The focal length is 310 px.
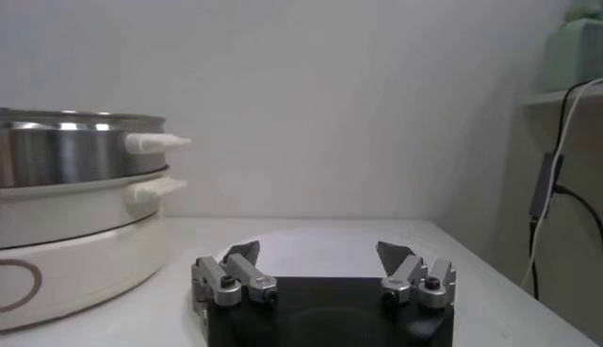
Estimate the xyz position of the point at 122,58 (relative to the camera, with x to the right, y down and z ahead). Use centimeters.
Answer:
(-40.6, -25.8, 68.2)

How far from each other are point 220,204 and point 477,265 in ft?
1.78

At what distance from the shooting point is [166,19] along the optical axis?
0.67 m

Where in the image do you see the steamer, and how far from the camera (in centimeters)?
(66, 156), 30.8 centimeters

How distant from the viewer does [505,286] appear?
16.14 inches

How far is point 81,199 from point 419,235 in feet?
1.84

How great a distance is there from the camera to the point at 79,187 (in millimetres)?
318

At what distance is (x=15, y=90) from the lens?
0.70 m

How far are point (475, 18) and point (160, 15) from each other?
68.7 cm

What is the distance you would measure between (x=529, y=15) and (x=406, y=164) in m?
0.41

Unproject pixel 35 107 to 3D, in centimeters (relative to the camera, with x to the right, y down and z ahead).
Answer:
(-61.8, -15.5, 70.1)

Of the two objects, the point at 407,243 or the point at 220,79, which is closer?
the point at 407,243

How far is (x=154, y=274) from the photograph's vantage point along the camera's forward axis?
440 millimetres

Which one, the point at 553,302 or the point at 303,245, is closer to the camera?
the point at 303,245

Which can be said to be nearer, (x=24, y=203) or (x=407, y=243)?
(x=24, y=203)

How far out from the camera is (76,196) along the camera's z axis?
0.32 meters

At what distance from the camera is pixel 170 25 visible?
26.43 inches

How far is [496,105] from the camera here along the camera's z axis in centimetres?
70.1
